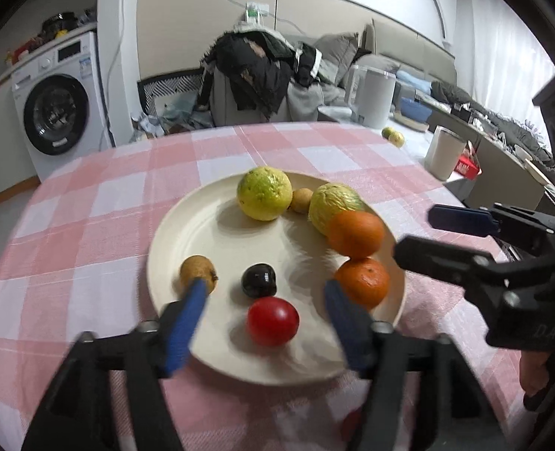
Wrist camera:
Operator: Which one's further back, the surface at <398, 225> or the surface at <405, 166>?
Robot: surface at <405, 166>
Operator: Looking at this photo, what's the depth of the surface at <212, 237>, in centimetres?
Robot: 19.3
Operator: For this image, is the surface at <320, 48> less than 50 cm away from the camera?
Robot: No
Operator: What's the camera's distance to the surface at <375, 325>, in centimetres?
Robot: 7.6
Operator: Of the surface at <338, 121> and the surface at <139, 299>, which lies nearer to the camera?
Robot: surface at <139, 299>
